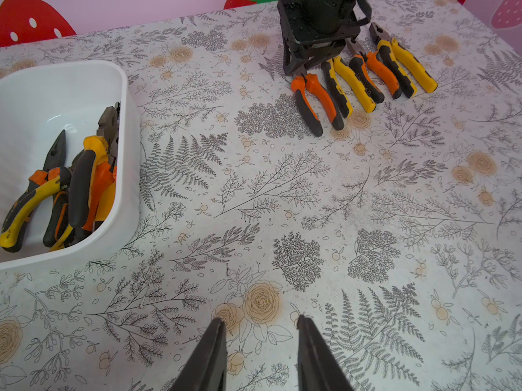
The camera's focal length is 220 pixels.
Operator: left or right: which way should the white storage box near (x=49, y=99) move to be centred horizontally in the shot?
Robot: Right
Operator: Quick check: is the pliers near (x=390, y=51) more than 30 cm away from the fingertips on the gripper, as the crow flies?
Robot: Yes
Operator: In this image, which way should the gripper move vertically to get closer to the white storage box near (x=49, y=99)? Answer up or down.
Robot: Up
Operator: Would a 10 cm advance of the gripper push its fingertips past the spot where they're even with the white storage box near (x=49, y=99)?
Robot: No
